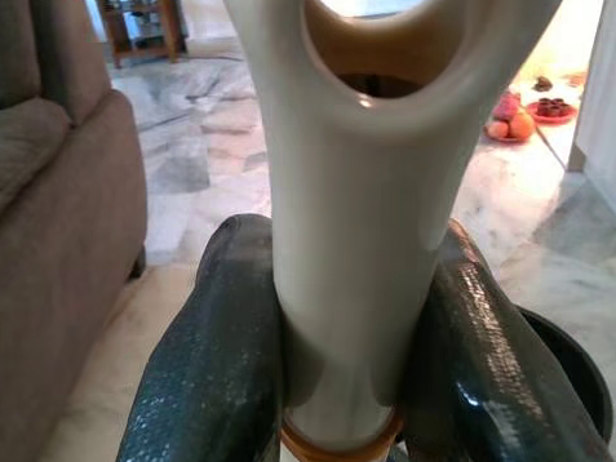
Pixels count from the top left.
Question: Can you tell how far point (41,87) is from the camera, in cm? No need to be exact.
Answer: 87cm.

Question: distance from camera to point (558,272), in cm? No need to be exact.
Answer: 116cm.

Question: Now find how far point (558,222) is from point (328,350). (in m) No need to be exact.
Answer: 1.37m.

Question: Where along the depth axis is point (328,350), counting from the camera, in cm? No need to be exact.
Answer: 7cm.

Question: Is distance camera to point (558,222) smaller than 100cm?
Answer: No.

